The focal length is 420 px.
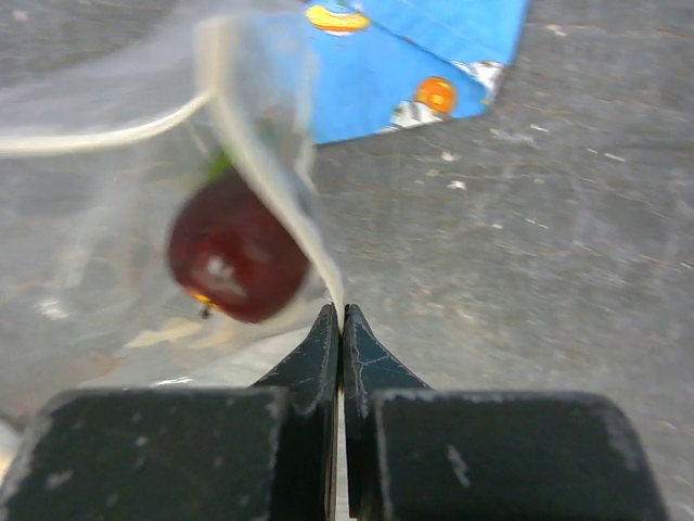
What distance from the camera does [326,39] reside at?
0.357 m

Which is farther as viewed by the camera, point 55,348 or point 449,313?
point 55,348

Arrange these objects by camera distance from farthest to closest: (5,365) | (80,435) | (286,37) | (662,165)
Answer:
(5,365)
(286,37)
(662,165)
(80,435)

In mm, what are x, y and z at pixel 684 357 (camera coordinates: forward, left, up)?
(324, -262, -74)

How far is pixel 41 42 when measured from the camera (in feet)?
1.333

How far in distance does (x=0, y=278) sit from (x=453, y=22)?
19.22 inches

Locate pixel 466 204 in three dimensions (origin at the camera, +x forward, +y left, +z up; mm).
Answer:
(347, -98, 47)

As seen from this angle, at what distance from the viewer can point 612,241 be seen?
33.0 cm

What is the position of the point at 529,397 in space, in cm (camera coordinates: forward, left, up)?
(3.4, -1.5, -1.1)

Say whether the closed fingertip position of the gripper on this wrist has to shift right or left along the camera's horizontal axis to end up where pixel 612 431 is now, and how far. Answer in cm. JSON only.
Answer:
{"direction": "right", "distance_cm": 2.2}

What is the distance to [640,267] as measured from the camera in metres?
0.327

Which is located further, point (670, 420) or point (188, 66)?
point (188, 66)

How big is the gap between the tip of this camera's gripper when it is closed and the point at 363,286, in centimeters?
21.4

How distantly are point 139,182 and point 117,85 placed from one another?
0.303 feet

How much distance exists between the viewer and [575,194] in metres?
0.334

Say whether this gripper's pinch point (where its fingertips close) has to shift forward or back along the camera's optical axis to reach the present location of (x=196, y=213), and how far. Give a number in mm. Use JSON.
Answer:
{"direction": "forward", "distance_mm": 69}

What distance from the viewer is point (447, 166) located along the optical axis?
1.143 ft

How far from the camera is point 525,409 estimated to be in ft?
0.110

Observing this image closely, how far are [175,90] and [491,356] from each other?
35.9 cm

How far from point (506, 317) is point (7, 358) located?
483 millimetres

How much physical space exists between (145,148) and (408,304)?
0.274m

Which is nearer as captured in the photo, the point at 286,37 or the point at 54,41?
the point at 286,37

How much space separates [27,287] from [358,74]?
38.0 cm

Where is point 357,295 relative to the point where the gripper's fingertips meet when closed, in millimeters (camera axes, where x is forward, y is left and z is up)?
(214, -11, -12)

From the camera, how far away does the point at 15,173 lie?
0.415 m

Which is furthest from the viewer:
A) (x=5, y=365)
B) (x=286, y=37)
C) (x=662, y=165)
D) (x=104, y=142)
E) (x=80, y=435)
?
(x=5, y=365)

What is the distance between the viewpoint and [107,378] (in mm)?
405
